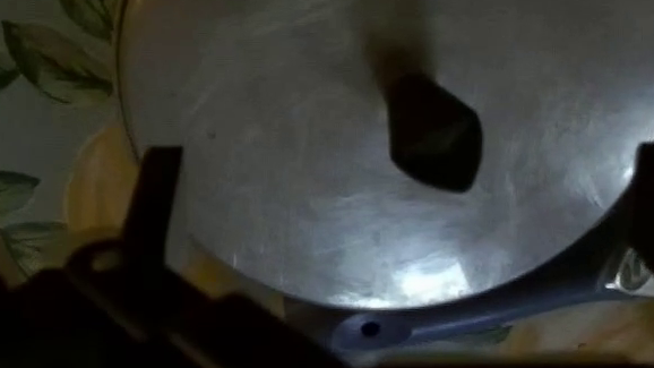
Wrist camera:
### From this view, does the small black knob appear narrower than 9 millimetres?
no

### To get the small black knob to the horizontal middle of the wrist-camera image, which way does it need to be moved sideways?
left

